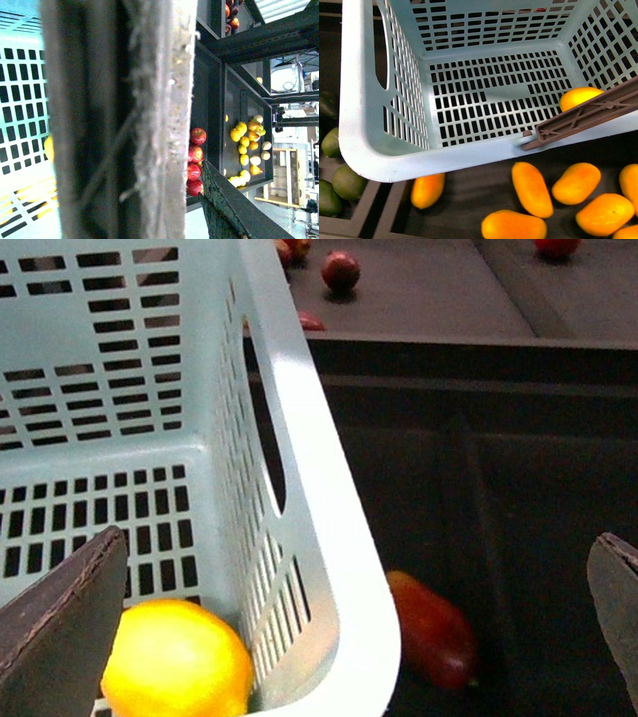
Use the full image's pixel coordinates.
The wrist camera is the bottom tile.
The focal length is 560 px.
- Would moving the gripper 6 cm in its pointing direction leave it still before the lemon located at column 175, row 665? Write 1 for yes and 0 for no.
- 1
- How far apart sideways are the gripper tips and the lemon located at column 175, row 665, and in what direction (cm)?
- left 7.3 cm
